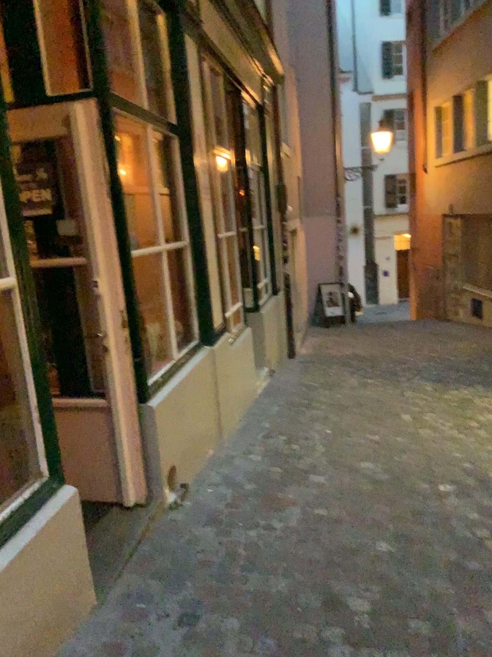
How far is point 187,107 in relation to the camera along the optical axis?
3748 millimetres

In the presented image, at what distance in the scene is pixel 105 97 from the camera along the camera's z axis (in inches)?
101

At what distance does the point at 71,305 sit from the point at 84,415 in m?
0.60

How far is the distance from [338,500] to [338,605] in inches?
38.9

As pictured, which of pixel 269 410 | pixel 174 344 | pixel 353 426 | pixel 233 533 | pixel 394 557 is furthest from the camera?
pixel 269 410

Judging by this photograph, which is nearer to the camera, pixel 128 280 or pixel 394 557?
pixel 394 557

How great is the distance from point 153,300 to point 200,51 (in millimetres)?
1849

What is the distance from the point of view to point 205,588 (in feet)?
7.43

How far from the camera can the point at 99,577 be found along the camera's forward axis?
2334 mm

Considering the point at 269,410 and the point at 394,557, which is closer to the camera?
the point at 394,557

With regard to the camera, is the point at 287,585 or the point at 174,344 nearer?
the point at 287,585

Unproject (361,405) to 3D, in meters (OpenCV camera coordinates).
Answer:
(1.08, 0.78, 4.99)

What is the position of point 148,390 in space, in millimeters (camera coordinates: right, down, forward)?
(-546, 390, 3066)

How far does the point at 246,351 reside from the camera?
4.89 m

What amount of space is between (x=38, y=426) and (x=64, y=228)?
1.20 meters

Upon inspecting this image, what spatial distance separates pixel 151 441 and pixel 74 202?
132 centimetres

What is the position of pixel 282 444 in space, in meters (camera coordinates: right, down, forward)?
(0.28, 0.93, 4.10)

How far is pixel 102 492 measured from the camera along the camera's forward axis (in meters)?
2.95

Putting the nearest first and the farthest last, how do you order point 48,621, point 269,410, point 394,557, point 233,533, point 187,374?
point 48,621, point 394,557, point 233,533, point 187,374, point 269,410

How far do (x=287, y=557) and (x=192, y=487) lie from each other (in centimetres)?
96

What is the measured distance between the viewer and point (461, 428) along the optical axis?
432 centimetres

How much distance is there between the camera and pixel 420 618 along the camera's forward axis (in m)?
2.06

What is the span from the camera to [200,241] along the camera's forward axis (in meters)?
3.95
